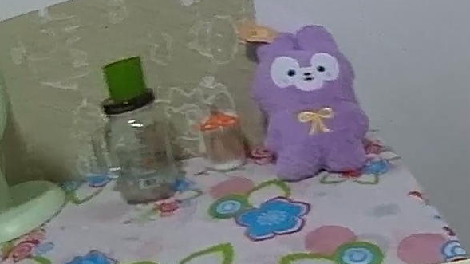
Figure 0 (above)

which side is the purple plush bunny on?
Right

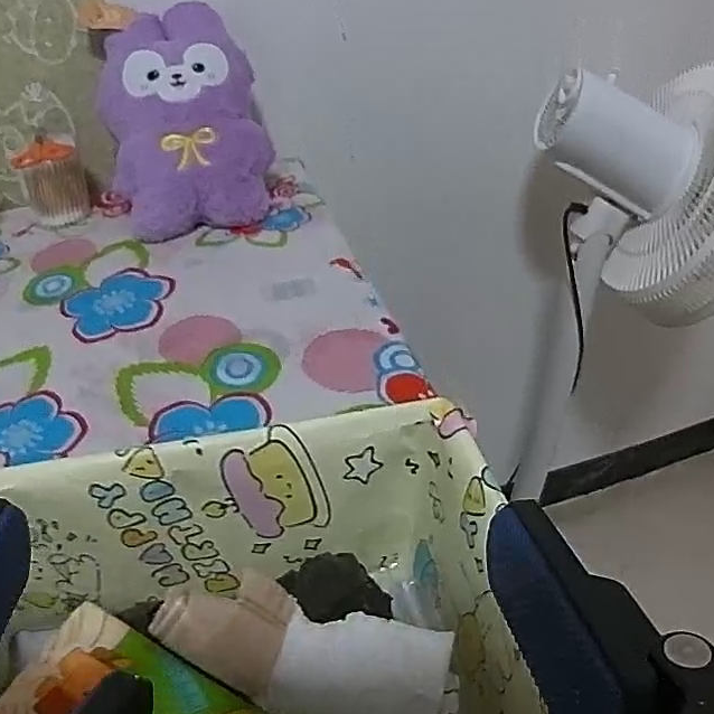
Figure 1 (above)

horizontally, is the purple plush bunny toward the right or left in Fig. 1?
Left

